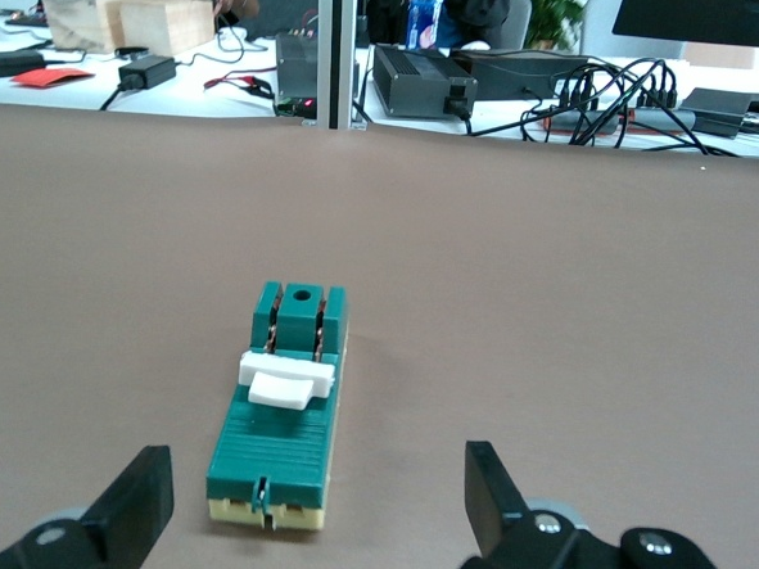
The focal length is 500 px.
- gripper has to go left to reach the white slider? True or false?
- true
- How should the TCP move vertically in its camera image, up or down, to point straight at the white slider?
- The gripper, to aim squarely at the white slider, must move in the image up.
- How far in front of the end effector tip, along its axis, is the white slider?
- Only counting the approach direction, the white slider is forward of the fingertip plane by 0.033 m.
